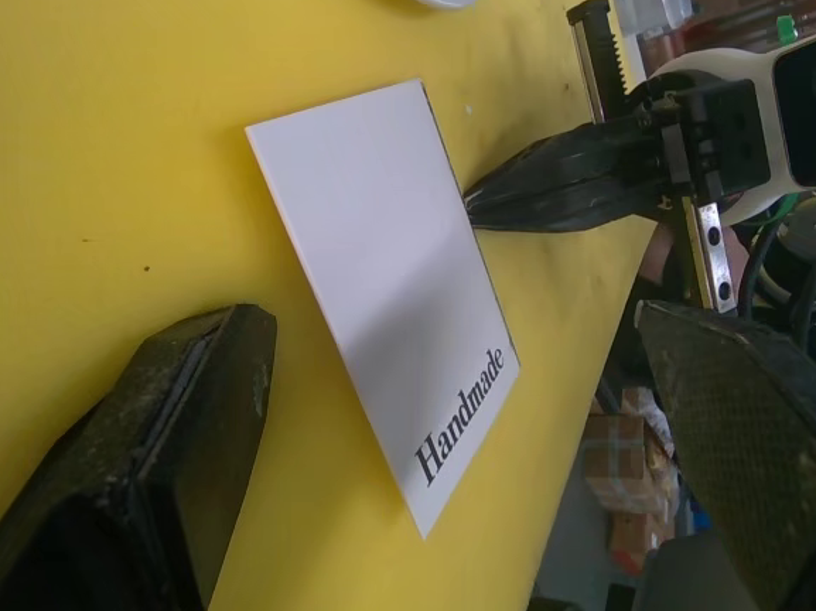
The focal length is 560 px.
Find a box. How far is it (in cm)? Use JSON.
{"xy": [376, 246], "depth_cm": 11.0}
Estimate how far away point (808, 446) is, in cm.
6.0
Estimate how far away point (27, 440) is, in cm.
7.0
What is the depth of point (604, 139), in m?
0.169
